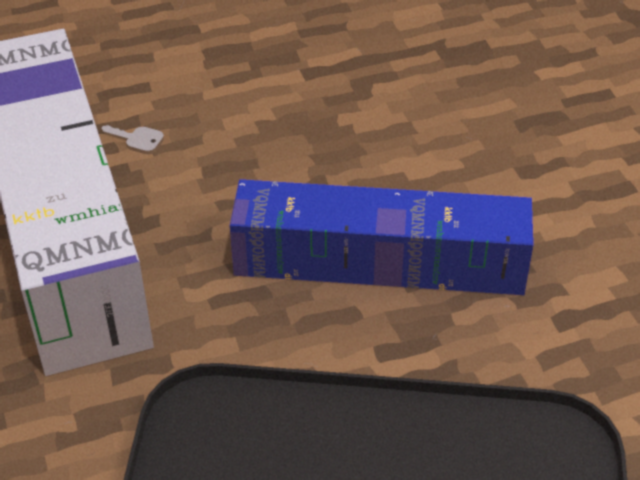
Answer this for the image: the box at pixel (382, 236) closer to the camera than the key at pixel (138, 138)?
yep
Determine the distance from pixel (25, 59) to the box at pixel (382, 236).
about 25.9 centimeters
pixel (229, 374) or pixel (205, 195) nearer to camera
pixel (229, 374)
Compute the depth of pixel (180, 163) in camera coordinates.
about 80.7 centimeters
